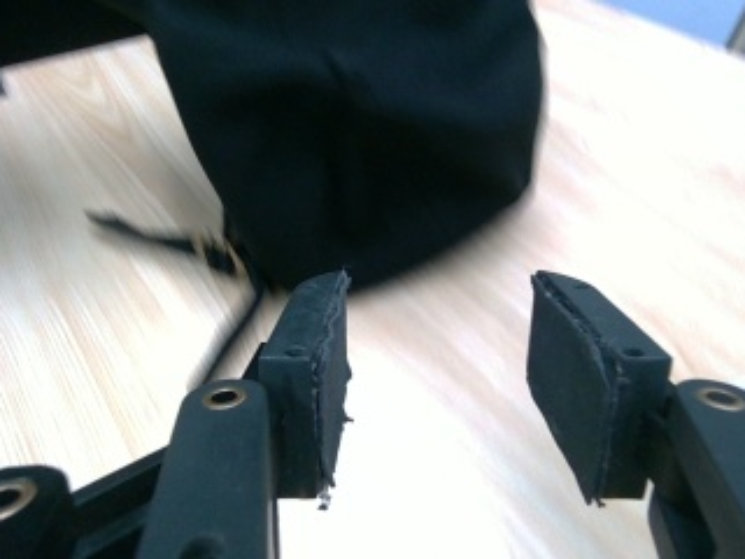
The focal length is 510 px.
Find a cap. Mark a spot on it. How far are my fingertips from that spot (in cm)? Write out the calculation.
Where the fingertips would meet: pixel (437, 308), depth ~ 11.2 cm
Cap: pixel (359, 129), depth ~ 19.6 cm
Forward = object depth - fingertip depth = 19.6 - 11.2 = 8.4 cm
Right of the fingertips ~ -2.3 cm
Down from the fingertips ~ -6.5 cm
Distance = sqrt(forward**2 + right**2 + down**2) = sqrt(8.4**2 + (-2.3)**2 + (-6.5)**2) = 10.9 cm
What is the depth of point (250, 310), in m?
0.227
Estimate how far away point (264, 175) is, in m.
0.200
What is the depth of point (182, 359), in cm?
20.8
